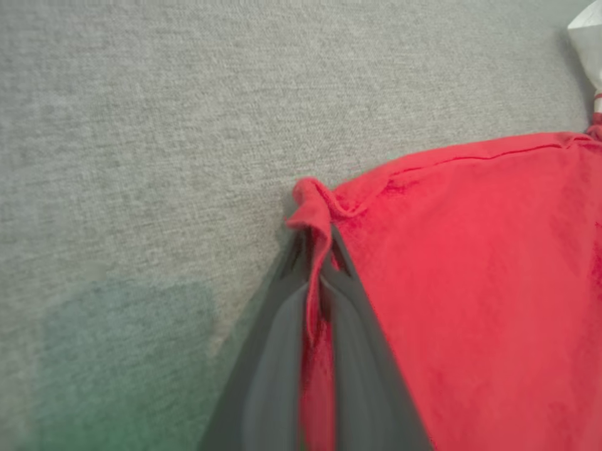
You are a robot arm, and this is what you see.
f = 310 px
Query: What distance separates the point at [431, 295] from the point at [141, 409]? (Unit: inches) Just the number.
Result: 3.6
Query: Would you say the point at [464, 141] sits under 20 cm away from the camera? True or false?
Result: true
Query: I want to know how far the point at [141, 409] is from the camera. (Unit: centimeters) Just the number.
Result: 6.9
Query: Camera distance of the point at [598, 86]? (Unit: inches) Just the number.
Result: 7.6
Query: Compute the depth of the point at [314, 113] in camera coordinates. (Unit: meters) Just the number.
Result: 0.108
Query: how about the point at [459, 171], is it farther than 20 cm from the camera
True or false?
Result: false
